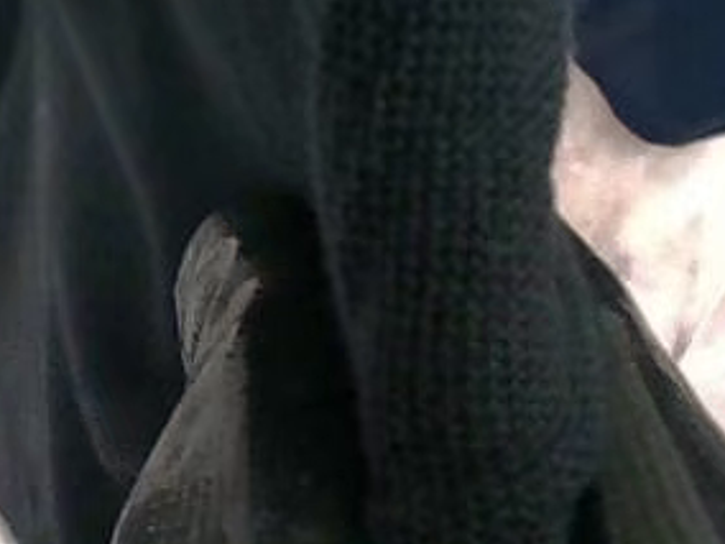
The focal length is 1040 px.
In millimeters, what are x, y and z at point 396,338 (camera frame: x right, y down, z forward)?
(2, 4, 58)

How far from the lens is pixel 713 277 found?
987 mm

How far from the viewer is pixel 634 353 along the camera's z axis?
0.07 meters

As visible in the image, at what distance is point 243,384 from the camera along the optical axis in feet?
0.21

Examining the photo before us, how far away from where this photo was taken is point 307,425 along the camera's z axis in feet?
0.20

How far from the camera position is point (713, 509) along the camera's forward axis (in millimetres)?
62

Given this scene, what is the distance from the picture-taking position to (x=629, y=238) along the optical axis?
0.96 m

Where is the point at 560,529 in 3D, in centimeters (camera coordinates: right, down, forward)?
(1.1, 1.4, 5.8)

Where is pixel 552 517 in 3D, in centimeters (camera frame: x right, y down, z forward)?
(1.0, 1.3, 5.8)

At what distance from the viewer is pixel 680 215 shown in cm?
98.4

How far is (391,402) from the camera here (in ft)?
0.19

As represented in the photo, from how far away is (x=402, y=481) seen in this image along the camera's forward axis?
0.06 m
